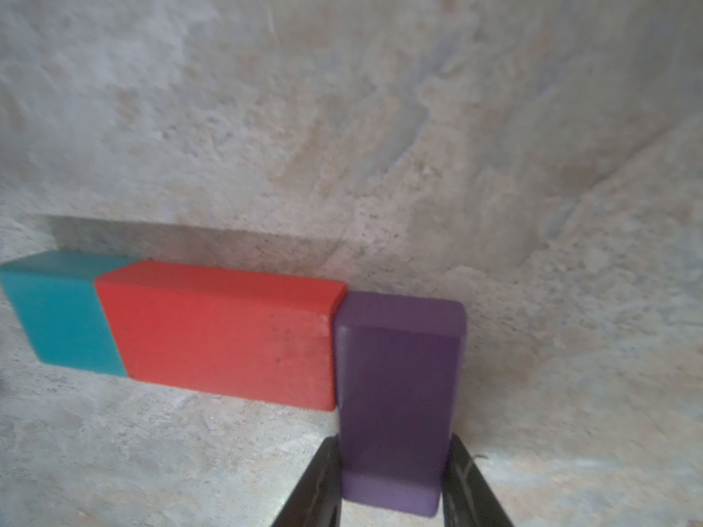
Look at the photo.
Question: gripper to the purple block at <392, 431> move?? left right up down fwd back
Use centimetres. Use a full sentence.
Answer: For the jaws to reach the purple block at <392, 431>, they need to travel 0.0 cm left, 2.0 cm up and 1.1 cm back.

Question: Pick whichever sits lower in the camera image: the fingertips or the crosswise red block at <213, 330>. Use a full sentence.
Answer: In the camera image, the fingertips appear lower than the crosswise red block at <213, 330>.

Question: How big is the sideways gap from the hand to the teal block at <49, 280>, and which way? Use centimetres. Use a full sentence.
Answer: The TCP must translate sideways to align with the teal block at <49, 280>, by 8.8 cm left.

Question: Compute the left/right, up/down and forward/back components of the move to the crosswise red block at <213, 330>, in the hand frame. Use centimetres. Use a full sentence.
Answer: Your fingertips get to the crosswise red block at <213, 330> if you move the hand 4.4 cm left, 4.4 cm up and 0.3 cm back.

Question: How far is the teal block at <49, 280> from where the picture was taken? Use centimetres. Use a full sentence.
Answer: The depth of the teal block at <49, 280> is 7.5 cm.

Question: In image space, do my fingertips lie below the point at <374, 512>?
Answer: No.

